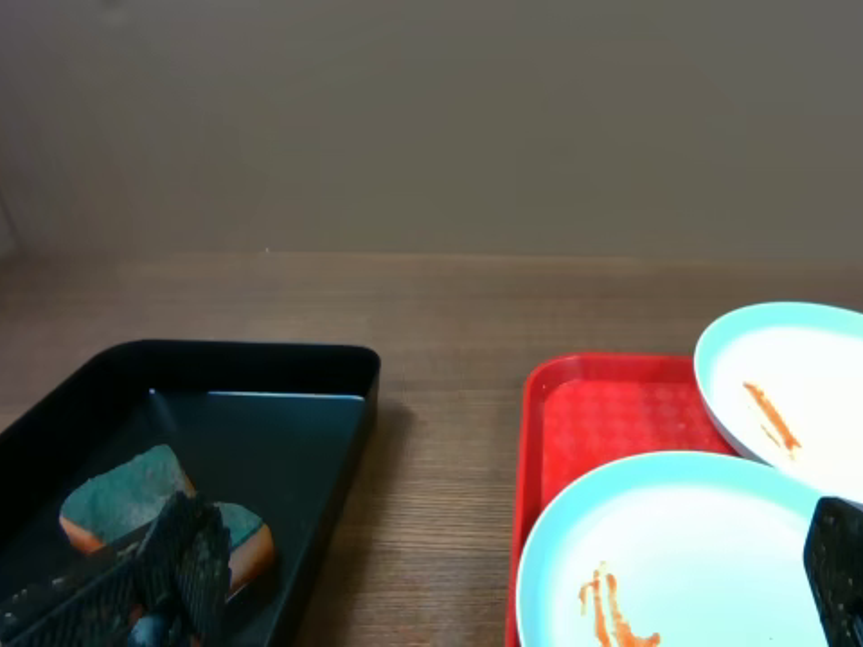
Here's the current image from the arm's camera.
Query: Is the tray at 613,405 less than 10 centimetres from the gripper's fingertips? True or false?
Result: false
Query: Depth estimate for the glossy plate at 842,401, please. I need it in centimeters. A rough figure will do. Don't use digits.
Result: thirty-nine centimetres
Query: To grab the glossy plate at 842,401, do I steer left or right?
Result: right
